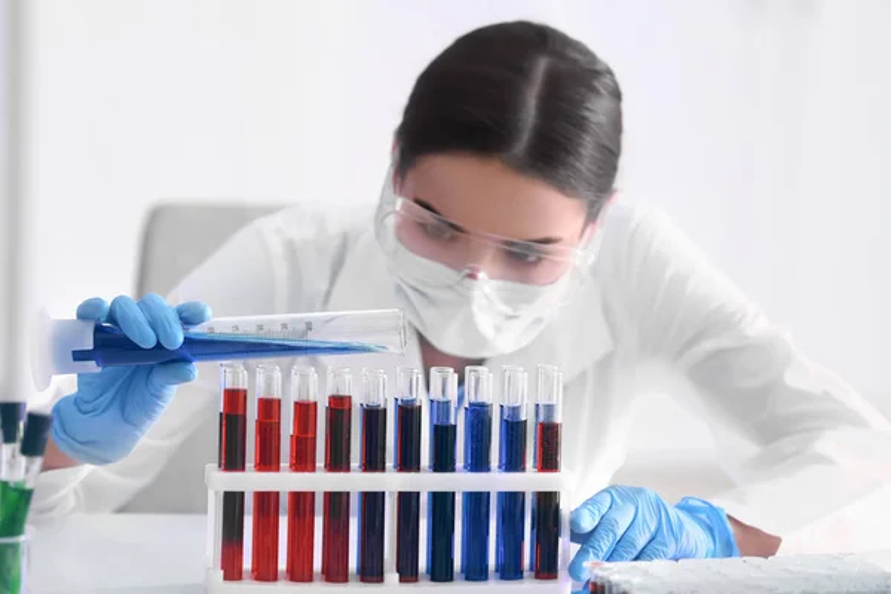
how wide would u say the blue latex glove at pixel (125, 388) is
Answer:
95mm.
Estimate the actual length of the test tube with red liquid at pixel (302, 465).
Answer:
143mm.
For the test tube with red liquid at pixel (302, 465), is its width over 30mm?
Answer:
No.
